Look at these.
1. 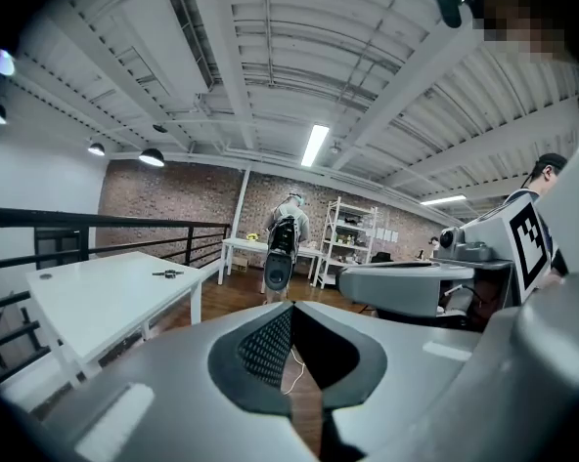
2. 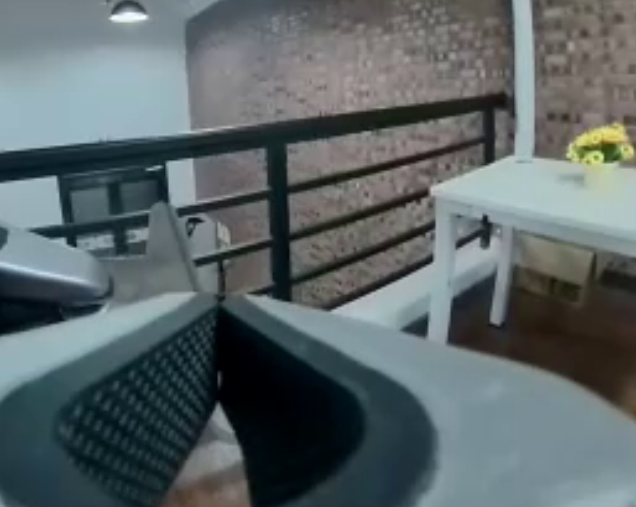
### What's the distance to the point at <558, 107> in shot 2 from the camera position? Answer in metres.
1.81m

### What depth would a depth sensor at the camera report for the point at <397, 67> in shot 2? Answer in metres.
2.51m

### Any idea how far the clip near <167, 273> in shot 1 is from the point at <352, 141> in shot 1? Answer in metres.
2.70m

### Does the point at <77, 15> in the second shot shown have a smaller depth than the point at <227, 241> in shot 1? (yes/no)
no

